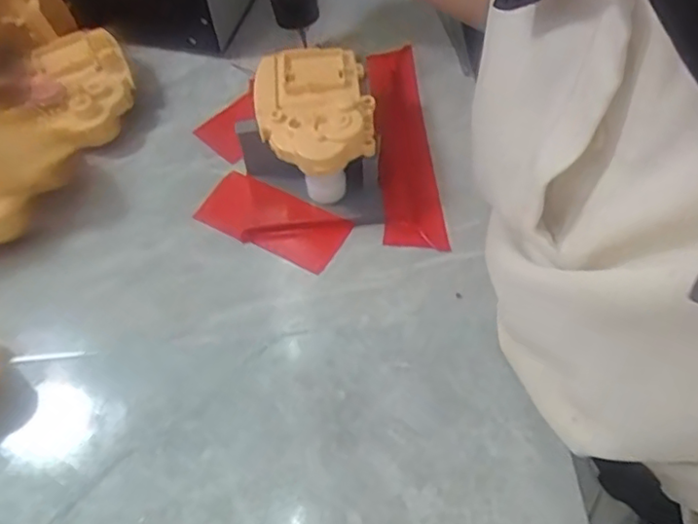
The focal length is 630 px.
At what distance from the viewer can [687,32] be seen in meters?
0.157

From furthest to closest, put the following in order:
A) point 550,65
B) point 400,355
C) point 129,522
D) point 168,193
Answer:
point 168,193, point 400,355, point 129,522, point 550,65

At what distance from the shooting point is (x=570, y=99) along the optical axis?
0.225 meters

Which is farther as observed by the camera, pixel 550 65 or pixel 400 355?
pixel 400 355

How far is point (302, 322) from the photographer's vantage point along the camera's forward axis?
1.281ft

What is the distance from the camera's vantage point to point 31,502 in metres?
0.343

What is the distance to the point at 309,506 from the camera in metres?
0.332

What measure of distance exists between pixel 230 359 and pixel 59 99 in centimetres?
23.2

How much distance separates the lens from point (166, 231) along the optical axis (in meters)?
0.437

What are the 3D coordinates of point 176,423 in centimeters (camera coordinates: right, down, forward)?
(-9.6, 9.0, 36.1)

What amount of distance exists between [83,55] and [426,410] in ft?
1.175

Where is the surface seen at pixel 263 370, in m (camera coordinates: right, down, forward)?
(-0.050, 0.064, 0.376)

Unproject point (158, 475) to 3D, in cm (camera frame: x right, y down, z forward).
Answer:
(-10.2, 11.5, 34.6)

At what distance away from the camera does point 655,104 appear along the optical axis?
192 mm

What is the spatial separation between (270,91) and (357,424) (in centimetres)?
21.6

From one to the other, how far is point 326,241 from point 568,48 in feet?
0.732

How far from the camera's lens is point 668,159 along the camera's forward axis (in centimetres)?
19.4

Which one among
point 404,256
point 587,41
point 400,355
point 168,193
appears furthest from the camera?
point 168,193

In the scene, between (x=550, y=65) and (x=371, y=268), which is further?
(x=371, y=268)

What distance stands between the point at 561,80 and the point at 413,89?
26.5 centimetres

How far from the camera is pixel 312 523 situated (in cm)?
32.7

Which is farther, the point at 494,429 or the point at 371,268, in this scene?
the point at 371,268

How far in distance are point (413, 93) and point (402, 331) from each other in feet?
0.656
